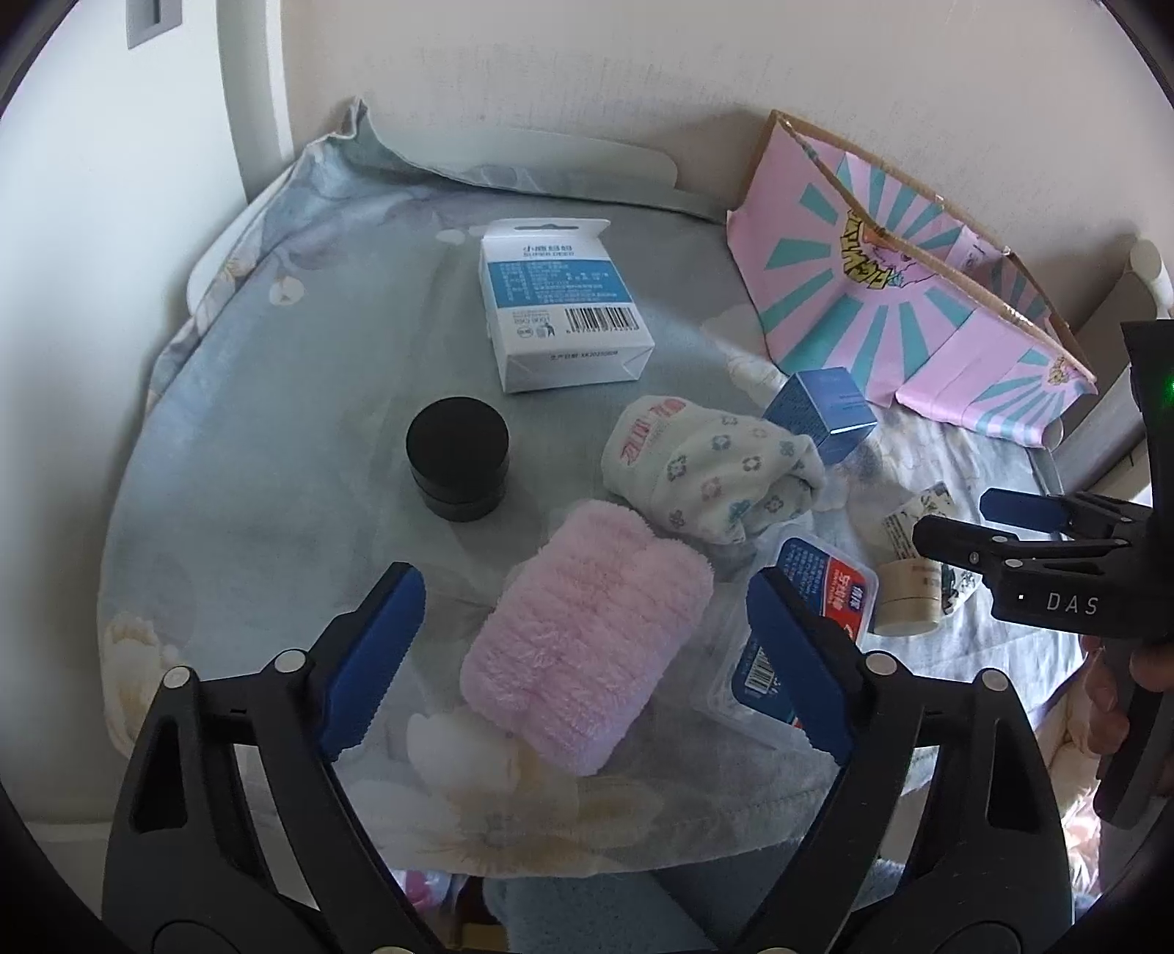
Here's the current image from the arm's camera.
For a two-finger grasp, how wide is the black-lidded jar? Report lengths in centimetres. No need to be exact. around 3 centimeters
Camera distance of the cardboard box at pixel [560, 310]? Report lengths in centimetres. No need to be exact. around 19 centimeters
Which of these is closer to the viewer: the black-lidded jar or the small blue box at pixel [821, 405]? the black-lidded jar
